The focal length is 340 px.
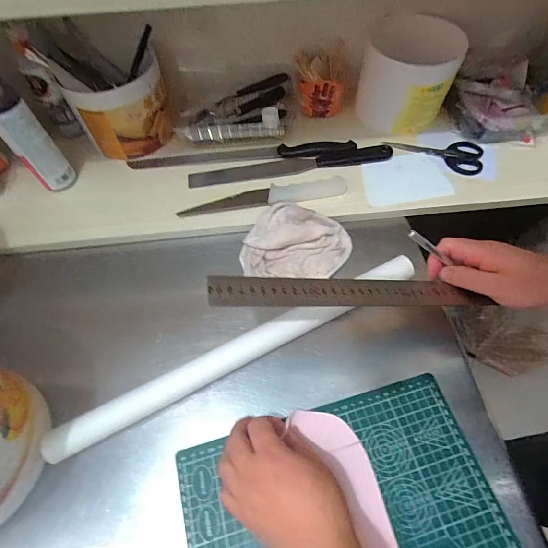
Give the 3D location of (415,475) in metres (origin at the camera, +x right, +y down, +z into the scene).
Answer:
(0.143, 0.204, 0.343)

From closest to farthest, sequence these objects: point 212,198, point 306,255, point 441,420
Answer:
point 441,420
point 306,255
point 212,198

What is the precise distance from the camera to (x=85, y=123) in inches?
19.71

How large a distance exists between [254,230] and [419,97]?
1.094ft

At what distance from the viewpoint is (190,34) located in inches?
18.70

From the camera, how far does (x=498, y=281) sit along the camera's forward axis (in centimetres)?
34.5

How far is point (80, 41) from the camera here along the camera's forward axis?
1.571ft

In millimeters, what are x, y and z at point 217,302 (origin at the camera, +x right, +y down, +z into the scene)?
(-47, 23, 283)

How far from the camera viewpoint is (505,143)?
555mm

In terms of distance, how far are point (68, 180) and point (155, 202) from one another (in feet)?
0.456

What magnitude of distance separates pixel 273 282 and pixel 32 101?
0.492m

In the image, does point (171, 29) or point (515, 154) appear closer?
point (171, 29)

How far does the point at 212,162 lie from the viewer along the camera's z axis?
1.791 ft

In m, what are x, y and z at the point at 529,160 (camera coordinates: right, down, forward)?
(0.407, -0.181, 0.543)

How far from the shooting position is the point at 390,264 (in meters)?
0.436

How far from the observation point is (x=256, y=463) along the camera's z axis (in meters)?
0.289

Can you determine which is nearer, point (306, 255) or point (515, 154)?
point (306, 255)

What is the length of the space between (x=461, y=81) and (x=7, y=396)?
0.760 m

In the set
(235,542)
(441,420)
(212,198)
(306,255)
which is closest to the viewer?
(235,542)

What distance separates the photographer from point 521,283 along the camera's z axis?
33.6cm

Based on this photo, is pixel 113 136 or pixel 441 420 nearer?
pixel 441 420

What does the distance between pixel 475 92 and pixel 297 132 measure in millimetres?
307

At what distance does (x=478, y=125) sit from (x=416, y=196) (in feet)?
0.594
